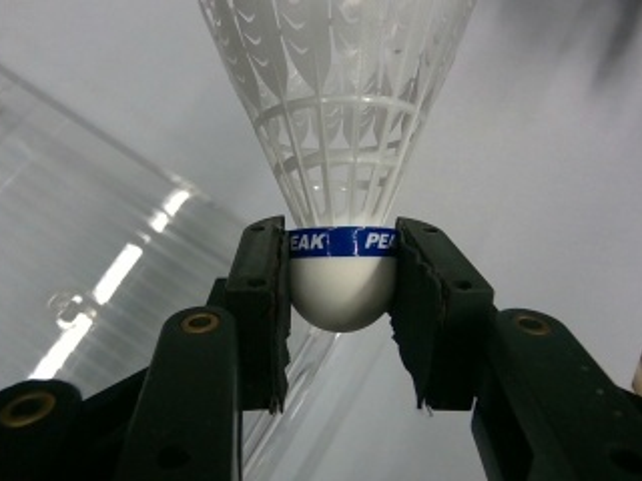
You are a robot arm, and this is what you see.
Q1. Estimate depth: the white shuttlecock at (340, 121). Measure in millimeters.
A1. 86 mm.

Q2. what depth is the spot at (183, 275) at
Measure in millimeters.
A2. 249 mm.

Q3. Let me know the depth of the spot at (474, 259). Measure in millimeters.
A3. 280 mm.

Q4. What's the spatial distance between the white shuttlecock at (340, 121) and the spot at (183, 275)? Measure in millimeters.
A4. 188 mm.

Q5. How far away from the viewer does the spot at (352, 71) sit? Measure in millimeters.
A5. 82 mm.

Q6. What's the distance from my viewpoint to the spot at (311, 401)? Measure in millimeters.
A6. 241 mm.

